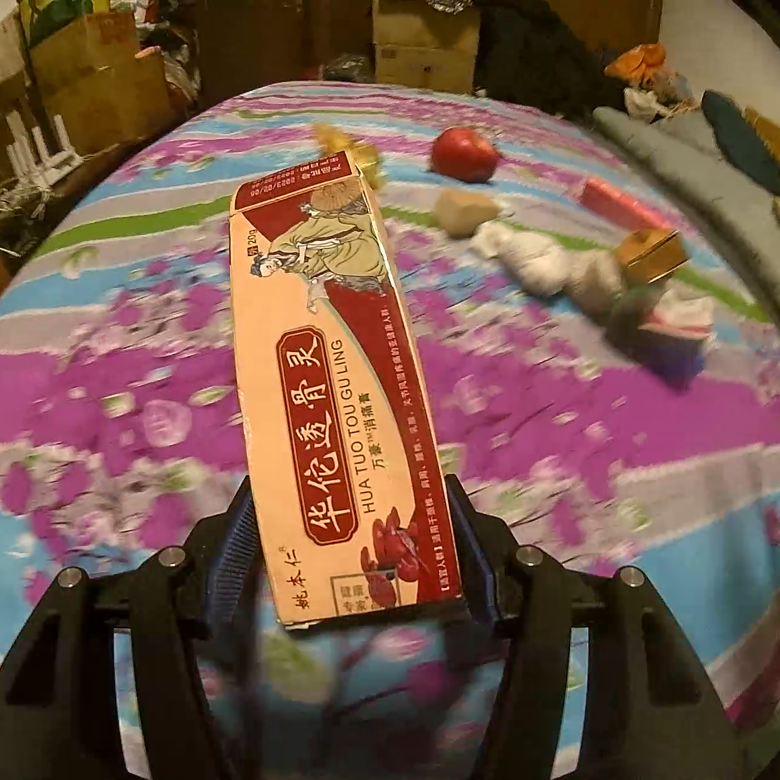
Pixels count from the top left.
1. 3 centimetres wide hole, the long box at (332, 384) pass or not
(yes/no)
No
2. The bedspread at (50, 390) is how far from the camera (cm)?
17.3
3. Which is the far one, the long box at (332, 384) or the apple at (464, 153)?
apple
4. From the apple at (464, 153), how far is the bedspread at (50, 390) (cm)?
43.4
